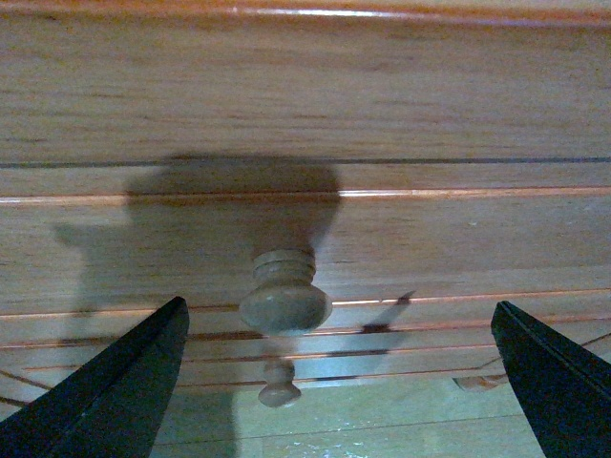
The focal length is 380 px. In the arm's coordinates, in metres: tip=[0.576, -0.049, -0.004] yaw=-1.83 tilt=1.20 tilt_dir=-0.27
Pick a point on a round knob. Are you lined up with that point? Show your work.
Round knob: at (284, 303)
Going straight down, the gripper lands at: (338, 314)
Error right in the image: about -0.014 m
Error up in the image: about -0.005 m, after correcting for the viewing angle (in raw pixels, the point is above the landing spot)
Image right, in the arm's axes = (cos(yaw), sin(yaw)) = (cos(-1.83), sin(-1.83)) = (-0.256, -0.967)
Image up, in the arm's axes = (-sin(yaw), cos(yaw)) = (0.967, -0.256)
Move = error right * image right + error up * image up = -0.014 * (-0.256, -0.967) + (-0.005) * (0.967, -0.256) = (-0.001, 0.015) m
Target = tip + move = (0.576, -0.049) + (-0.001, 0.015) = (0.575, -0.034) m
Distance to move = sqrt((-0.001)^2 + 0.015^2) = 0.015 m
Lined up (within 0.02 m)? 0.015 < 0.02, so yes
